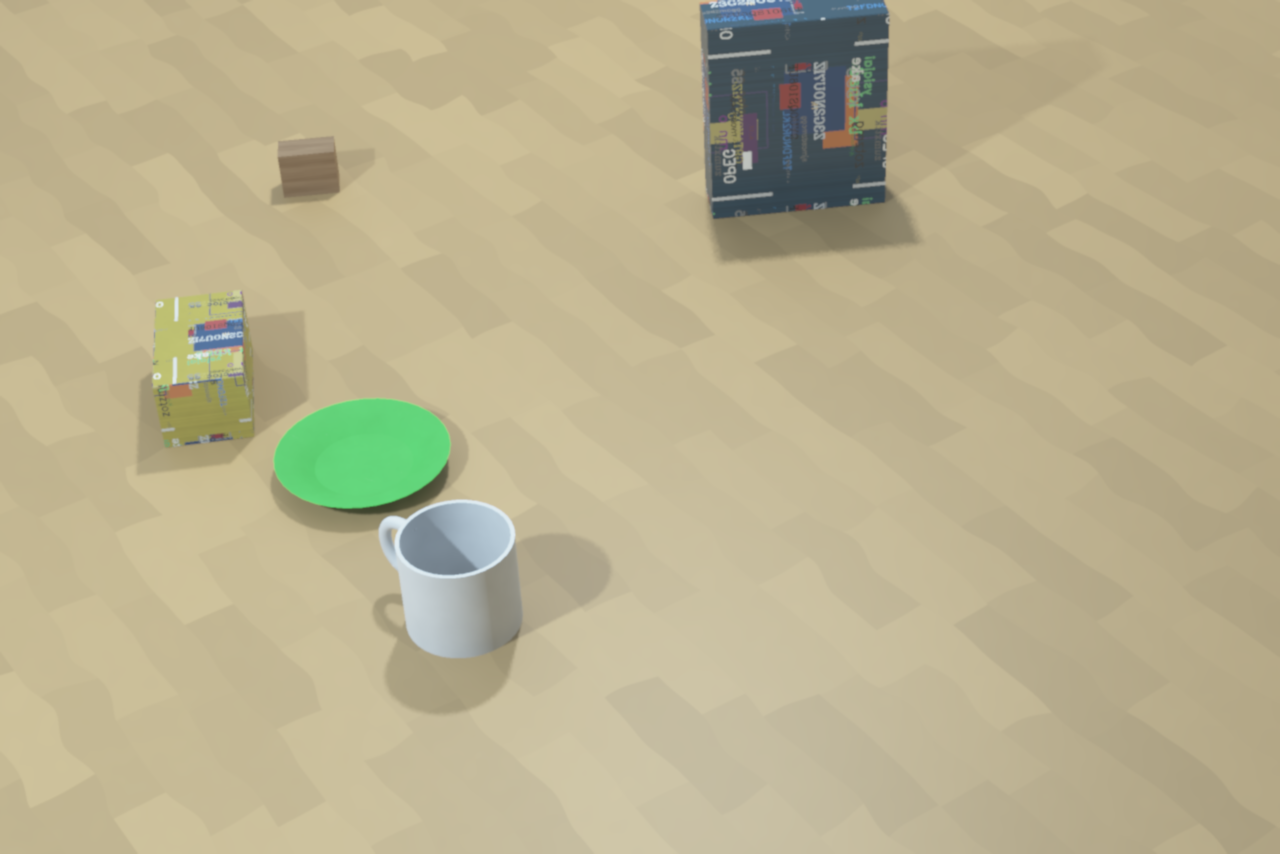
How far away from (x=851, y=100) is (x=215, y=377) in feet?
2.150

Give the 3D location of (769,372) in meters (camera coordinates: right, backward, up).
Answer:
(0.114, -2.027, 0.048)

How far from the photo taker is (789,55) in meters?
2.128

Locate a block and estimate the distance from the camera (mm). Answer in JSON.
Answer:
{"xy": [308, 166], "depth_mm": 2278}

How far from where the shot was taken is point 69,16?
263.1cm

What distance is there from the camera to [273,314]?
213.4cm

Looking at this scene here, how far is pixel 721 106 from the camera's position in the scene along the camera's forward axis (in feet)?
7.065

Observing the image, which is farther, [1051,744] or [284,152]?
[284,152]

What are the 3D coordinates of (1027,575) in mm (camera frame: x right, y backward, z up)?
(303, -1800, -116)

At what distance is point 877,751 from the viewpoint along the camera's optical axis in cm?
165.8

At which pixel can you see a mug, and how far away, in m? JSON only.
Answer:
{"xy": [462, 600], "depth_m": 1.720}

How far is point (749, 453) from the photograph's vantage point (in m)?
1.938

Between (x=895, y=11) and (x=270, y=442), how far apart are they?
0.954 metres

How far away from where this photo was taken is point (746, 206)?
222.3 cm

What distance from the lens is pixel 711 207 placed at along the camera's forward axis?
2231mm

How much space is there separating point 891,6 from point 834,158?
0.426m

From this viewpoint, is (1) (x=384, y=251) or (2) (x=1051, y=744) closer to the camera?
(2) (x=1051, y=744)

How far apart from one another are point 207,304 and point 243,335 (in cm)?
5.7
